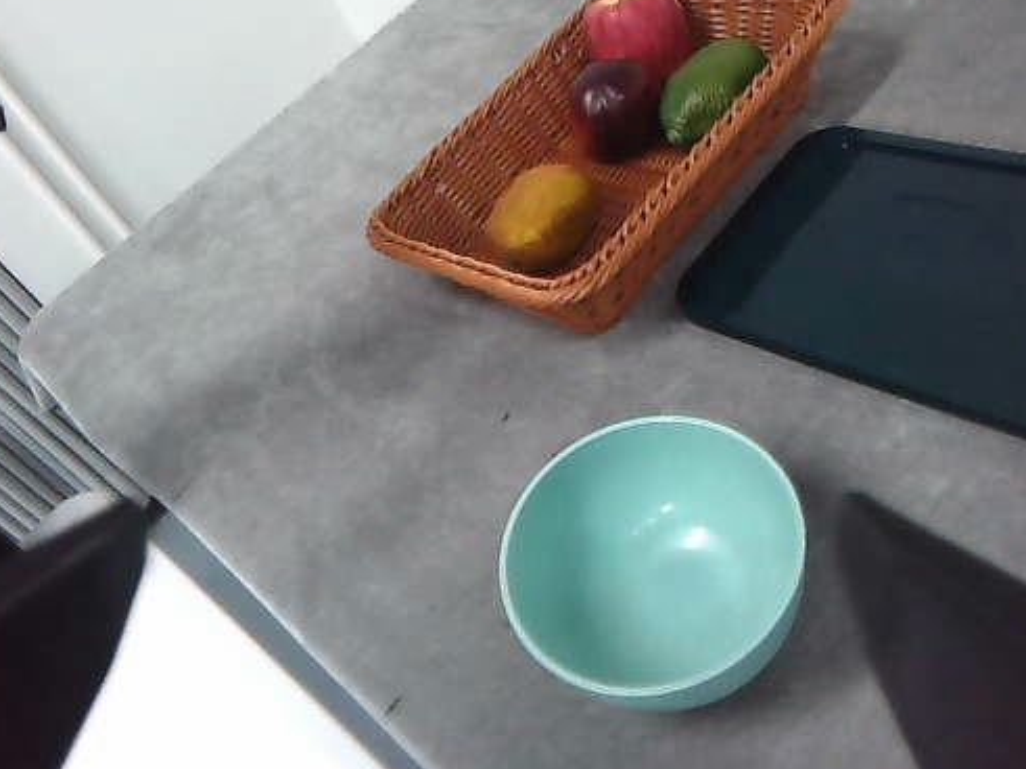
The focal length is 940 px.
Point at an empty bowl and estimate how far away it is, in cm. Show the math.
Position in the image: (653, 558)
Edge pixels: (651, 416), (651, 709)
Apparent size = 709 - 416 = 293 px
True size ≈ 11.8 cm
Depth = focal length × true size / apparent size = 940 × 11.8 / 293 = 37.9 cm
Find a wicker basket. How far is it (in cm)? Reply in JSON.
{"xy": [611, 155], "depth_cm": 61.6}
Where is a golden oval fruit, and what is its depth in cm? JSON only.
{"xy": [538, 214], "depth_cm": 54.5}
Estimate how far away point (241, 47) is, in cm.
147.3
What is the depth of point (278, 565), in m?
0.504
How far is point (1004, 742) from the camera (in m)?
0.089
